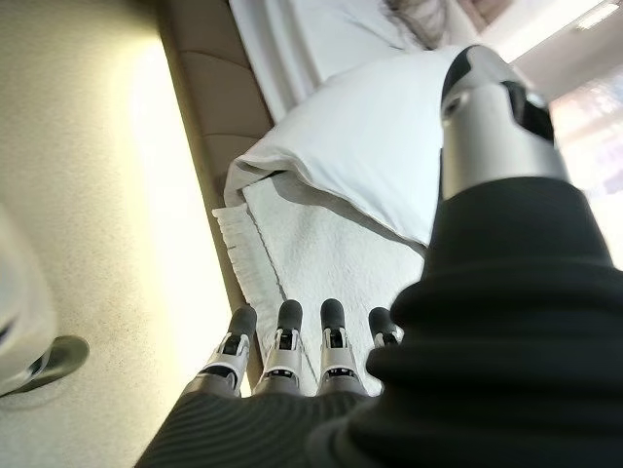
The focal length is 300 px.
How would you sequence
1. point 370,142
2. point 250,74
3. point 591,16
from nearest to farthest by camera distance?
point 370,142 < point 250,74 < point 591,16

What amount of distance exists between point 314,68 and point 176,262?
508 mm

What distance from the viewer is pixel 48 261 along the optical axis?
0.516m

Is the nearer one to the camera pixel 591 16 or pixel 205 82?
pixel 205 82

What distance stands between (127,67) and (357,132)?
0.608 metres

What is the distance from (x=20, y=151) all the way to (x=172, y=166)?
26.6cm

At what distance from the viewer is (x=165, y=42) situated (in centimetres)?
64.1

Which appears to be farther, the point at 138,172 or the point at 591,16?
the point at 591,16

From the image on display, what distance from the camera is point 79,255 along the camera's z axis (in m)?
0.549

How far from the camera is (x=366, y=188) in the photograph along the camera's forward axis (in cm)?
48.0

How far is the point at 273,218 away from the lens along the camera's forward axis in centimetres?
51.6

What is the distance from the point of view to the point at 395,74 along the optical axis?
616 mm

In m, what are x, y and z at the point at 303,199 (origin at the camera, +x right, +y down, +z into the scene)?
(0.001, -0.066, 0.528)

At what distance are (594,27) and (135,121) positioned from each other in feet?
11.128

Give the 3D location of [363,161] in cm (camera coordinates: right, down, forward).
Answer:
(10.0, -12.4, 48.9)

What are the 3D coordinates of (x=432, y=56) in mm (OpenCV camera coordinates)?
(342, -474, 786)

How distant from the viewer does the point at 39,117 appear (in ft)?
1.904

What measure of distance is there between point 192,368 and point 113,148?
496 millimetres

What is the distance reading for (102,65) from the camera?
2.261 ft

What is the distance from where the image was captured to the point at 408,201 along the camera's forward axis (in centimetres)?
49.1

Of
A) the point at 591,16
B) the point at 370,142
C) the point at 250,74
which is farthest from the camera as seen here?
the point at 591,16

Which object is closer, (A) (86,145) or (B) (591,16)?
(A) (86,145)

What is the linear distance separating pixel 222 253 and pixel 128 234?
23.8cm
